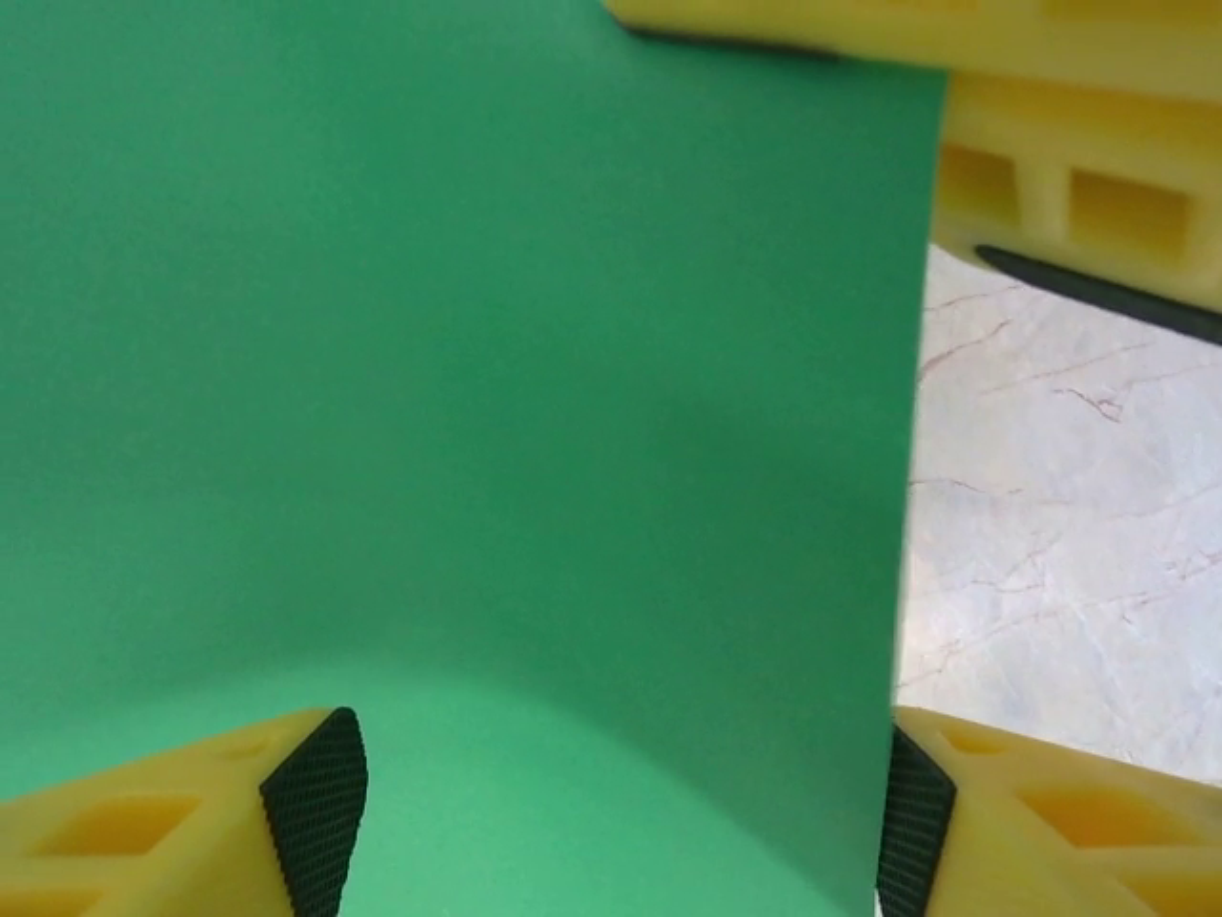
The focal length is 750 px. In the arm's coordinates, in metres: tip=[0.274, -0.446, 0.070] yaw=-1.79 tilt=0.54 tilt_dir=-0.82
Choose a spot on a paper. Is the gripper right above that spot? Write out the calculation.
Paper: at (478, 383)
Where the gripper would land: (556, 687)
Offset right in the picture ≈ -0.011 m
Offset up in the picture ≈ 0.047 m
Picture right, in the arm's axes = (cos(yaw), sin(yaw)) = (cos(-1.79), sin(-1.79)) = (-0.217, -0.976)
Picture up, in the arm's axes = (-sin(yaw), cos(yaw)) = (0.976, -0.217)
Move = offset right * picture right + offset up * picture up = -0.011 * (-0.217, -0.976) + 0.047 * (0.976, -0.217) = (0.048, 0.001) m
Target = tip + move = (0.274, -0.446) + (0.048, 0.001) = (0.322, -0.445) m
Length of the move = sqrt(0.048^2 + 0.001^2) = 0.048 m
Lined up (within 0.02 m)? 0.048 >= 0.02, so no
